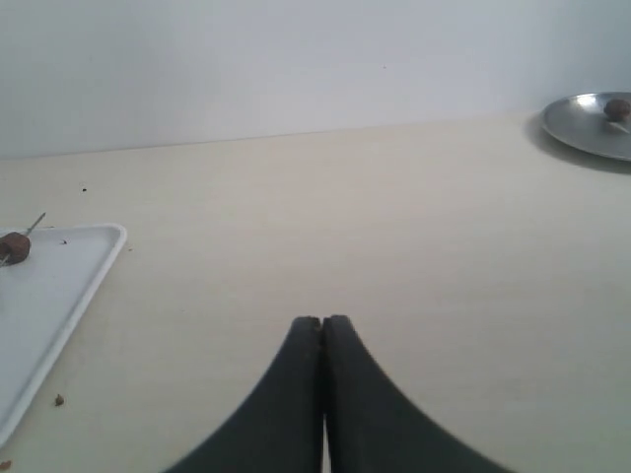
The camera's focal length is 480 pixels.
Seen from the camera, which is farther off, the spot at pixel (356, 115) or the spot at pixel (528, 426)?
the spot at pixel (356, 115)

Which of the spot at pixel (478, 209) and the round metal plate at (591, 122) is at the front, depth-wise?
the spot at pixel (478, 209)

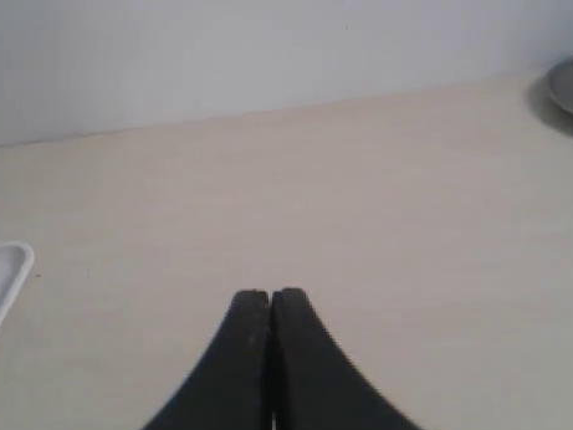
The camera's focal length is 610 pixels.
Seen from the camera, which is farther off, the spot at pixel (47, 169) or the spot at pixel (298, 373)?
the spot at pixel (47, 169)

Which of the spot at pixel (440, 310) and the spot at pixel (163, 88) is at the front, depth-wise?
the spot at pixel (440, 310)

